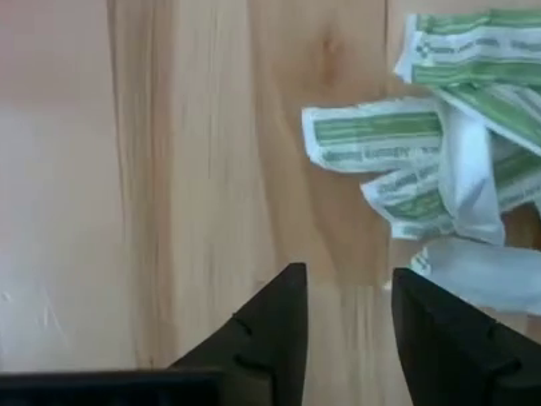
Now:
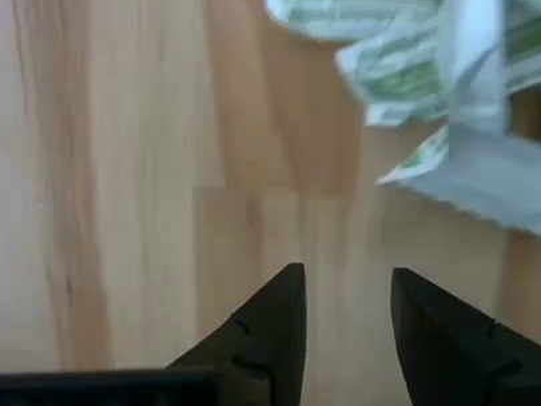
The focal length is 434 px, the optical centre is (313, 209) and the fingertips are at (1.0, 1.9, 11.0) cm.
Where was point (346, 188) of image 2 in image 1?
[377, 283]
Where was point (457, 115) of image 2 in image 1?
[461, 232]
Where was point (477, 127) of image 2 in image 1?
[478, 240]
